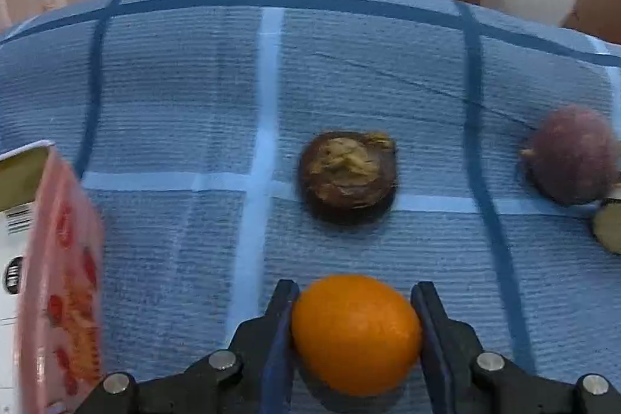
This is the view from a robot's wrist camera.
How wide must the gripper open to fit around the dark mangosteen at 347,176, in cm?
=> About 4.0 centimetres.
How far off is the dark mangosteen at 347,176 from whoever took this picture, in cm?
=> About 13.8 centimetres.
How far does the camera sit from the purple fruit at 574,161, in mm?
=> About 143 millimetres from the camera.
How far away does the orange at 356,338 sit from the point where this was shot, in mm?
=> The depth is 90 millimetres.
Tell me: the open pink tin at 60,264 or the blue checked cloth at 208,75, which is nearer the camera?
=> The open pink tin.
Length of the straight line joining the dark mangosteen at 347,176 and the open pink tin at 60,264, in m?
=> approx 0.111 metres
